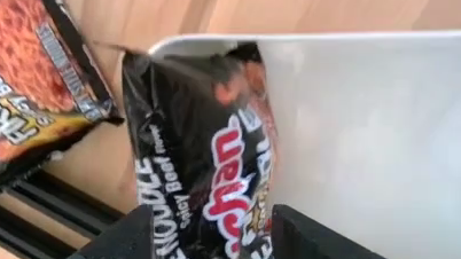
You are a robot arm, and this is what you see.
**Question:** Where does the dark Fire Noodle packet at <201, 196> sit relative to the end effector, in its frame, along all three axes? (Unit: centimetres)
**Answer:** 0.2 cm left; 0.1 cm up; 1.2 cm forward

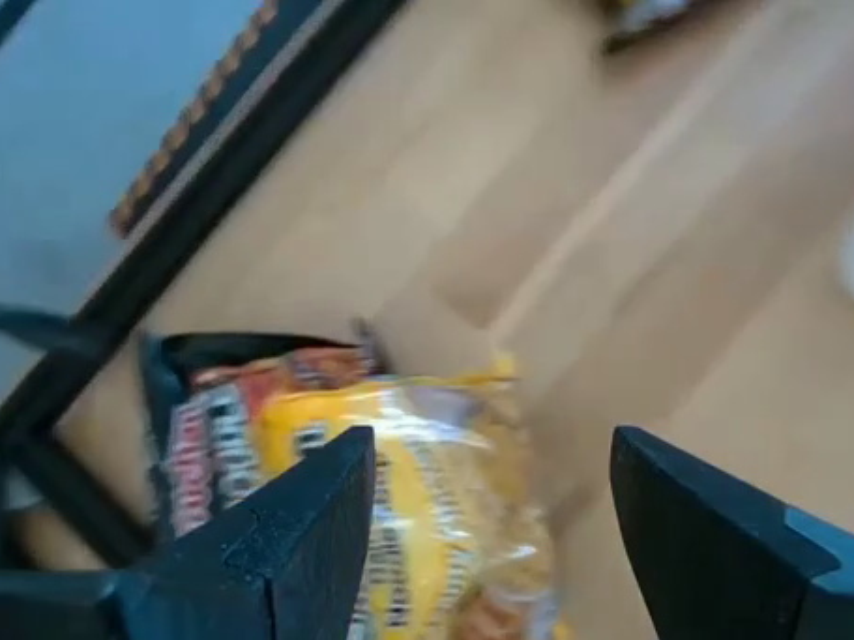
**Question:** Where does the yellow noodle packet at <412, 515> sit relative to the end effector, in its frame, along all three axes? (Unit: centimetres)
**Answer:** 1.9 cm left; 9.0 cm down; 10.5 cm forward

